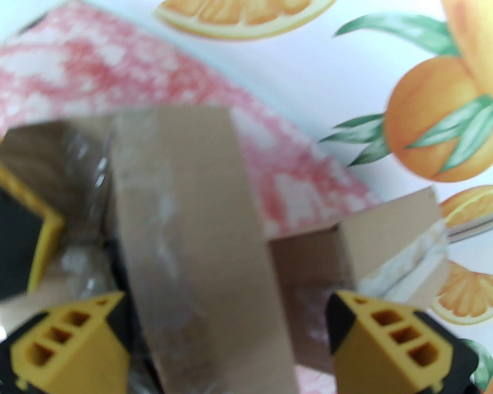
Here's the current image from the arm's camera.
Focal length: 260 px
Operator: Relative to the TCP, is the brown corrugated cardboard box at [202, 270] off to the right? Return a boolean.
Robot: false
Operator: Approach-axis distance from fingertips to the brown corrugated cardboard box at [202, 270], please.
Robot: 20 mm more.
